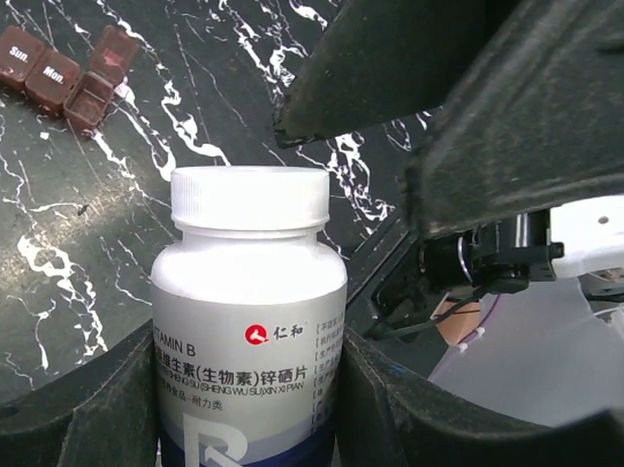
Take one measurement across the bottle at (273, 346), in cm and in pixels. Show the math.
Actual span: about 4.6 cm
Edge pixels: (156, 346), (341, 346)
Apparent span = 341 - 156 = 185 px
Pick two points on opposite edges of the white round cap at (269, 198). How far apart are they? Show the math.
Actual span: about 3.6 cm
Edge pixels: (172, 198), (328, 198)
Apparent span = 328 - 172 = 156 px
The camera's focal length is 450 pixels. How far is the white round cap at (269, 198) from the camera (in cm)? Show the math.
Distance = focal length * actual span / apparent span = 450 * 3.6 / 156 = 10.4 cm
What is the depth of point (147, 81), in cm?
39.9
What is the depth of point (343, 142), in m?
0.496
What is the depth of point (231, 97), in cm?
43.8
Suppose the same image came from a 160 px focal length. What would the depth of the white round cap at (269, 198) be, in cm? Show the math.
Distance = focal length * actual span / apparent span = 160 * 3.6 / 156 = 3.7 cm
